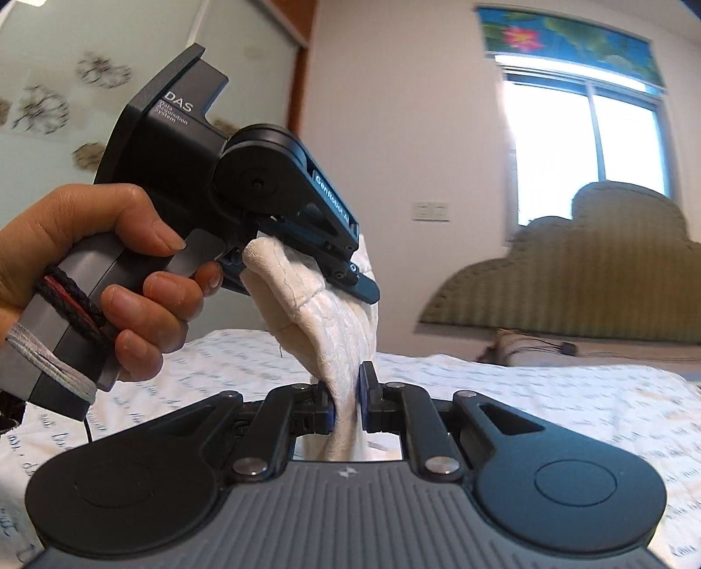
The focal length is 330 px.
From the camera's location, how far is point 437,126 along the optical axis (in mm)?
1480

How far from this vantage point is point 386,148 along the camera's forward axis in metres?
1.576

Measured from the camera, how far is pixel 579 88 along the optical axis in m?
1.198

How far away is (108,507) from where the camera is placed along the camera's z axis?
0.036m

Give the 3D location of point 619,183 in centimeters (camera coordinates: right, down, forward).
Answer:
(133.8, -55.5, 113.2)

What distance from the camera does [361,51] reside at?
157.8 cm

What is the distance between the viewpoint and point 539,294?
1310 millimetres

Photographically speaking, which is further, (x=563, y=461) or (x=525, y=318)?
(x=525, y=318)

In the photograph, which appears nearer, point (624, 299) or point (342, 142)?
point (624, 299)

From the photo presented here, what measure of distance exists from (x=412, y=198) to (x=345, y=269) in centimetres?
148.9

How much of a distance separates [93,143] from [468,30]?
194.1cm

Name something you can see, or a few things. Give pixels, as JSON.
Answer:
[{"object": "pants", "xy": [324, 306]}, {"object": "glass wardrobe door", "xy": [52, 88]}]

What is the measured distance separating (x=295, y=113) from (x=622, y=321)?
208.2cm

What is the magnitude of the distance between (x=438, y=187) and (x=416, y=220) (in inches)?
7.97

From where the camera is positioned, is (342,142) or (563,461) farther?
(342,142)

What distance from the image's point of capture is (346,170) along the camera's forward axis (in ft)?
5.422

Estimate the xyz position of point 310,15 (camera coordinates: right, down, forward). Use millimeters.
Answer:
(-257, -1925, 1633)

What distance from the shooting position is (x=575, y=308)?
4.097 feet
